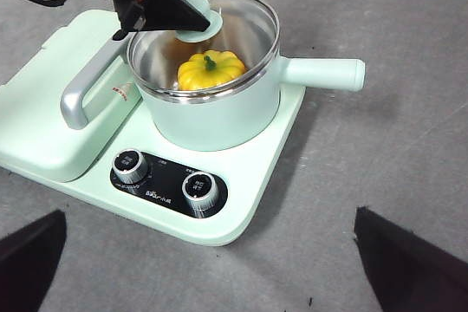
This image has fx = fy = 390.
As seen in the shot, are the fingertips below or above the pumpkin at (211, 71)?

The fingertips appear below the pumpkin at (211, 71) in the shot.

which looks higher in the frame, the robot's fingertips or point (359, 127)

In the frame, point (359, 127) appears higher than the robot's fingertips.

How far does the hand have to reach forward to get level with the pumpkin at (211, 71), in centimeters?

Around 31.4 centimeters forward.

